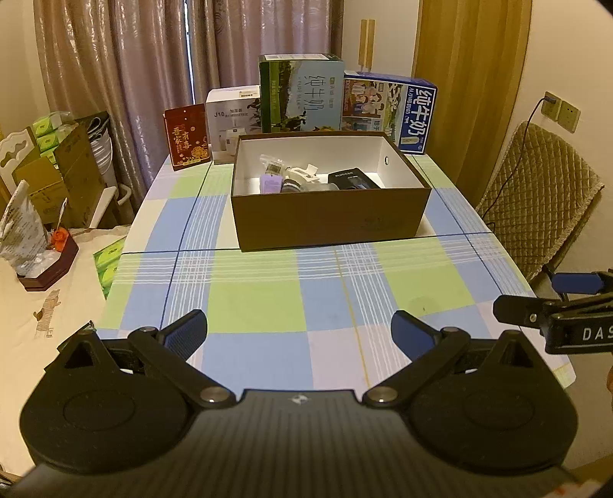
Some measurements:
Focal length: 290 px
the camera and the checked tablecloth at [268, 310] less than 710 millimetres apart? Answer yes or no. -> yes
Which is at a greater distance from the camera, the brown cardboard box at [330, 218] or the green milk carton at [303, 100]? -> the green milk carton
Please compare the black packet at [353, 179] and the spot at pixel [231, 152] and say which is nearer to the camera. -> the black packet at [353, 179]
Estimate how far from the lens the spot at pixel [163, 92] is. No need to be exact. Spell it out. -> one thousand three hundred eleven millimetres
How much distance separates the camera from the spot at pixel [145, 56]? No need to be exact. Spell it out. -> one thousand one hundred twenty-five millimetres
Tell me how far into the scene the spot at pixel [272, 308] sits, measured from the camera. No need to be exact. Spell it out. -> four hundred eighteen millimetres
